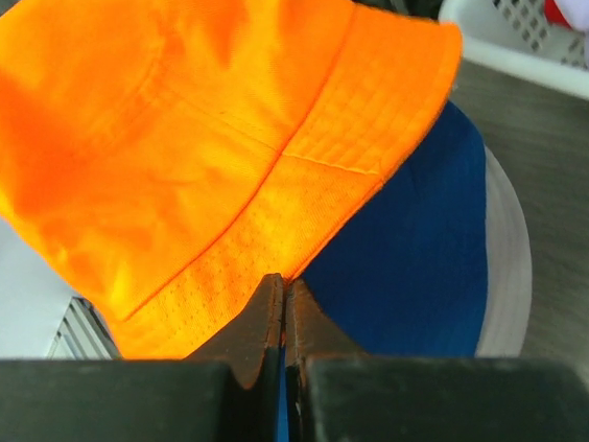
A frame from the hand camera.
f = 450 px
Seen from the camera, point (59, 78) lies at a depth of 7in.
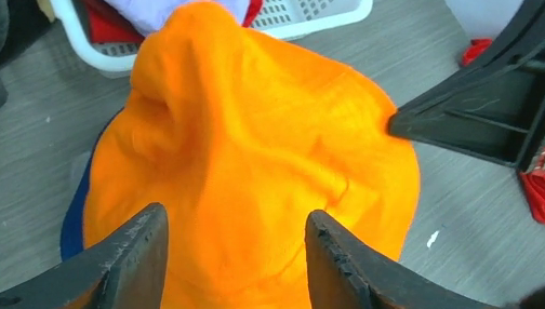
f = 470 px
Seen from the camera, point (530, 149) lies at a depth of 11in.
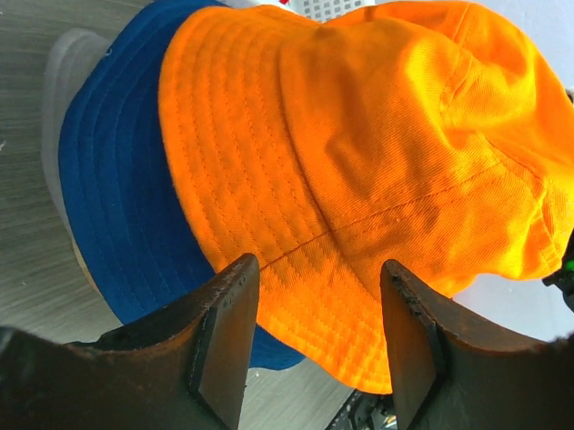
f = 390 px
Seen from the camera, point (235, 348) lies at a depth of 4in.
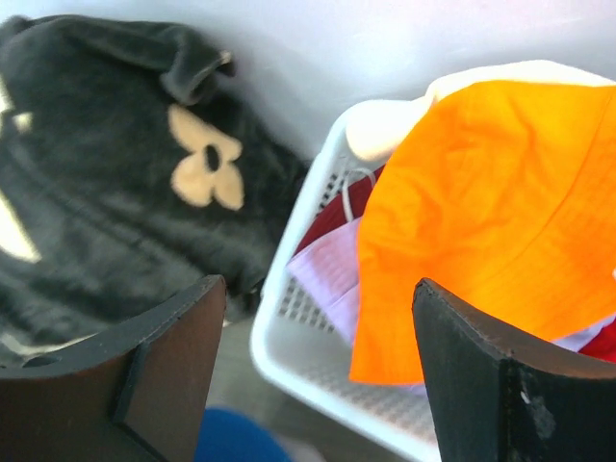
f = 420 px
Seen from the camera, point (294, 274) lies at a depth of 14in.
